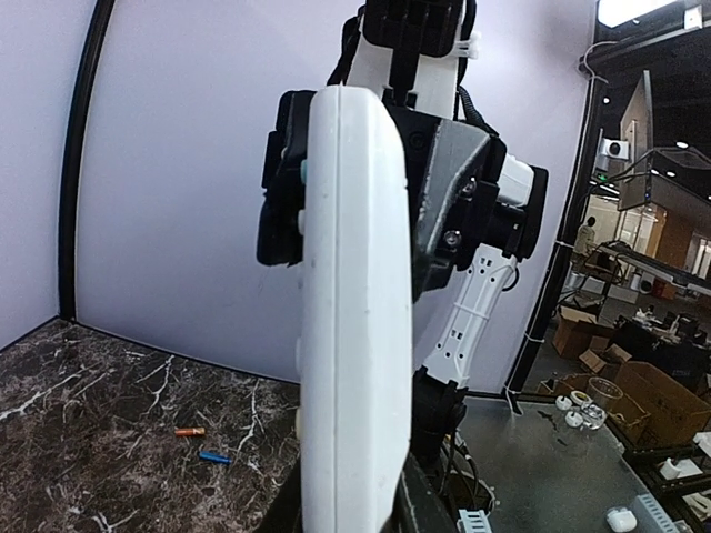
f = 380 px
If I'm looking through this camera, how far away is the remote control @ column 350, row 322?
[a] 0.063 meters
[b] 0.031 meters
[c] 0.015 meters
a
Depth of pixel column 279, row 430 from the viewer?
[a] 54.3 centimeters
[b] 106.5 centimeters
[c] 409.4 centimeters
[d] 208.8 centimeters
a
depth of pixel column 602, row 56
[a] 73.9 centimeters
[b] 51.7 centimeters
b
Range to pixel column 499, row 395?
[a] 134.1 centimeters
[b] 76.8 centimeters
b
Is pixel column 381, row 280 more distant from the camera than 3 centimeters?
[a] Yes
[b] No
a
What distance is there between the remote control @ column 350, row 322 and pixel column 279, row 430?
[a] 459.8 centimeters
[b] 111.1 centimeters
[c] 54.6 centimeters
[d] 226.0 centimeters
c
